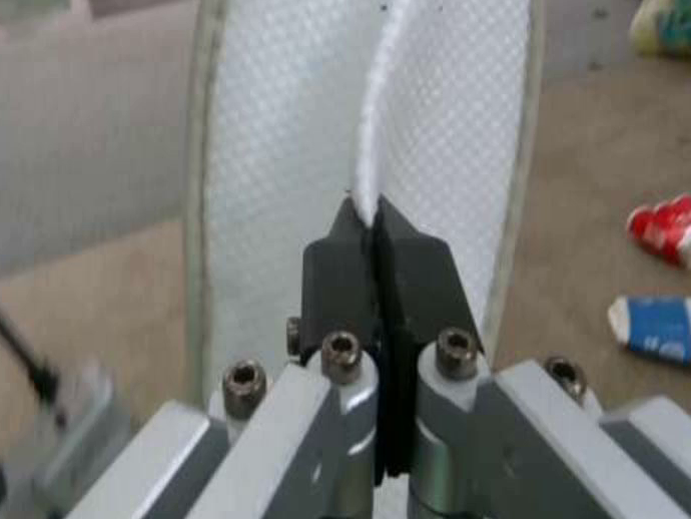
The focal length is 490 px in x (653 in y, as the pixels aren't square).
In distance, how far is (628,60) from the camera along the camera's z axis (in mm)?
1583

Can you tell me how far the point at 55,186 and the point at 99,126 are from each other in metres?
0.28

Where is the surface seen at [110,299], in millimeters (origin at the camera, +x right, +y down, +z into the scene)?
(-445, 56, 899)

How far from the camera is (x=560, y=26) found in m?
1.86

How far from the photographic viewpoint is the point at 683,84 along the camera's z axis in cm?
140.8

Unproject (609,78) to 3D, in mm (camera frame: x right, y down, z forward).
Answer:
(801, -414, 1490)

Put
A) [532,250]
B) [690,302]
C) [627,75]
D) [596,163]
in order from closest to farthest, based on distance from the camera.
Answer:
[690,302] < [532,250] < [596,163] < [627,75]

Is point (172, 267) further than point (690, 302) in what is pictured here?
Yes

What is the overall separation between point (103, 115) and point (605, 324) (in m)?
1.42

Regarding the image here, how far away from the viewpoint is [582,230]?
965 mm

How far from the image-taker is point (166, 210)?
3.590ft

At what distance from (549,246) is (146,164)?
979 millimetres

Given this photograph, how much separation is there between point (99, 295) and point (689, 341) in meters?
0.98

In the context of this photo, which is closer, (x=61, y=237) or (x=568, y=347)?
(x=568, y=347)

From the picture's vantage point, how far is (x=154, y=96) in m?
1.57

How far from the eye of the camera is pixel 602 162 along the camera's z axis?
1.14 metres

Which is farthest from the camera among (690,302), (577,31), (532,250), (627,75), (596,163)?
(577,31)

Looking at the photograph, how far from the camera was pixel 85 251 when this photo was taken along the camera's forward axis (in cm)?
100.1

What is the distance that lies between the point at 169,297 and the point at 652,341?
31.29 inches

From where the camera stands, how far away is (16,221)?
3.566ft

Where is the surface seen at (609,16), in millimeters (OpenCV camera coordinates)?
(1040, -721, 1923)

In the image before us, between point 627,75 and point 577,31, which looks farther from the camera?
point 577,31

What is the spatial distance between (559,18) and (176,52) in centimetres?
153.2
